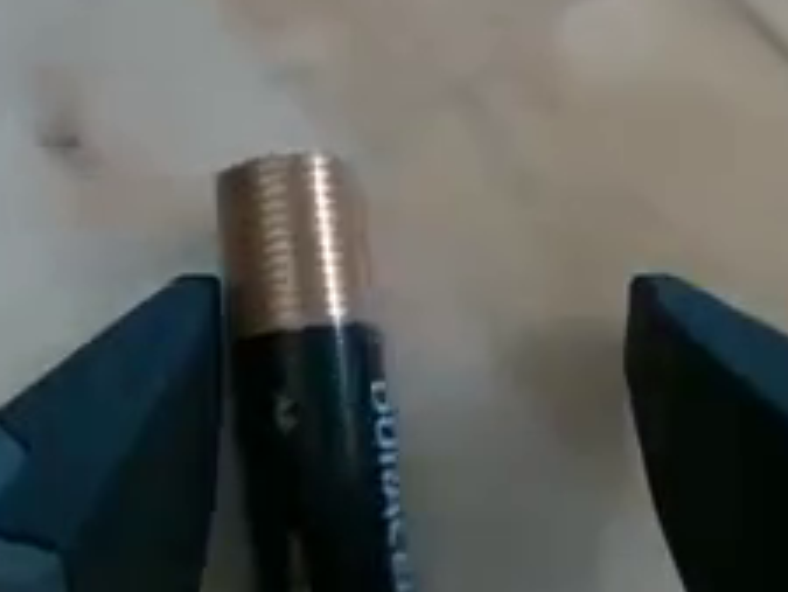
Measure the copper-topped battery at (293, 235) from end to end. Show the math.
True span ≈ 1.7 cm
Endpoints: (284, 157), (304, 327)
Span in pixels = √((304 − 284)² + (327 − 157)²) = 171 px
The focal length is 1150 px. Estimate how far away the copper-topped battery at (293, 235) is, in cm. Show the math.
Depth = focal length × true span / span in pixels = 1150 × 1.7 / 171 = 11.4 cm
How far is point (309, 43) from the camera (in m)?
0.125
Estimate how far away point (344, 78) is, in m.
0.124
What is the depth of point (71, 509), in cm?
6.5
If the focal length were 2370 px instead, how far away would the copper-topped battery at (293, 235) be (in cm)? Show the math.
Depth = focal length × true span / span in pixels = 2370 × 1.7 / 171 = 23.6 cm
